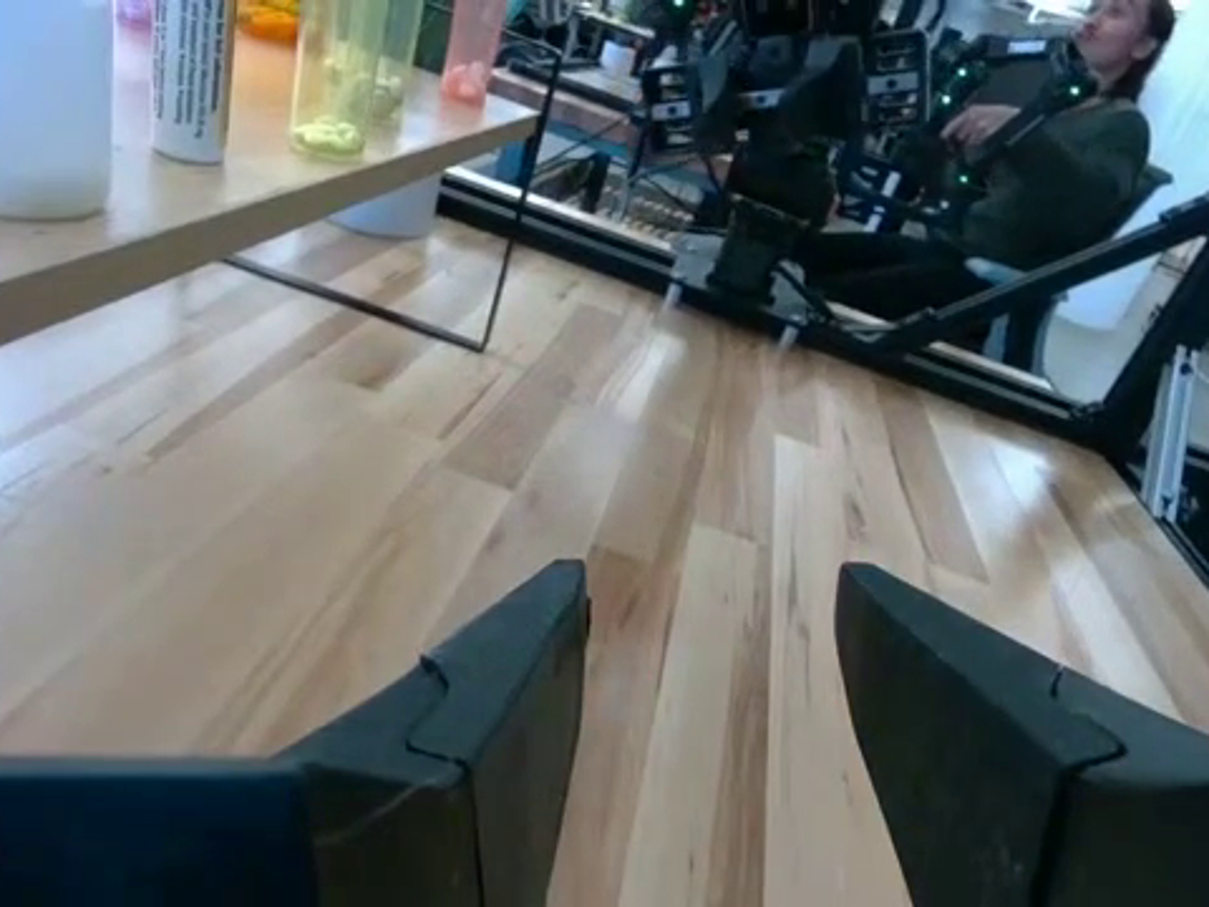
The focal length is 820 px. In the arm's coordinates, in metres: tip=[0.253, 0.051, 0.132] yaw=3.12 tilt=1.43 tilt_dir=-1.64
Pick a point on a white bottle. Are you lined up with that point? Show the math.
White bottle: at (190, 59)
Spot straight below the gripper: below the picture
Error right in the picture ≈ -0.136 m
Error up in the picture ≈ 0.132 m
Picture right, in the arm's axes = (cos(yaw), sin(yaw)) = (cos(3.12), sin(3.12)) = (-1.000, 0.022)
Picture up, in the arm's axes = (-sin(yaw), cos(yaw)) = (-0.022, -1.000)
Move = error right * picture right + error up * picture up = -0.136 * (-1.000, 0.022) + 0.132 * (-0.022, -1.000) = (0.133, -0.135) m
Target = tip + move = (0.253, 0.051) + (0.133, -0.135) = (0.386, -0.084) m
Distance to move = sqrt(0.133^2 + (-0.135)^2) = 0.190 m
Lined up (within 0.02 m)? 0.190 >= 0.02, so no
